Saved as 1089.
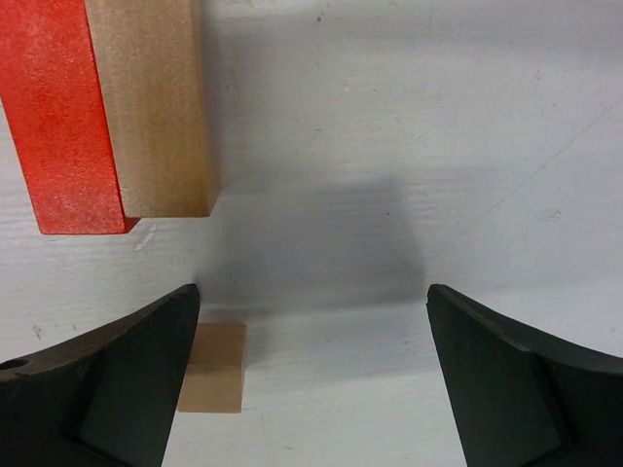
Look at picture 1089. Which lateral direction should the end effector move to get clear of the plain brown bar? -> Right.
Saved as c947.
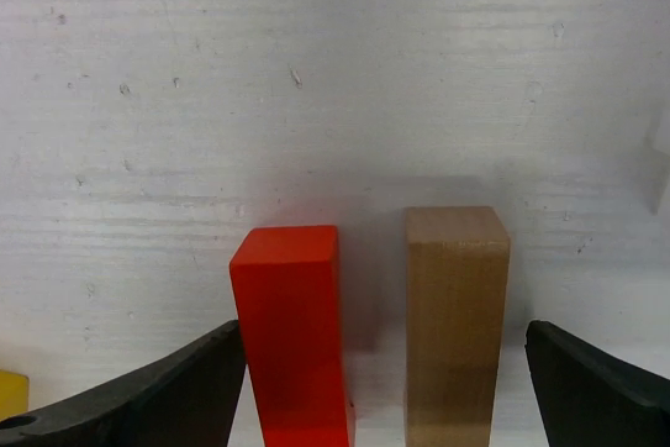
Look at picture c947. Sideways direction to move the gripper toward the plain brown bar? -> Right.
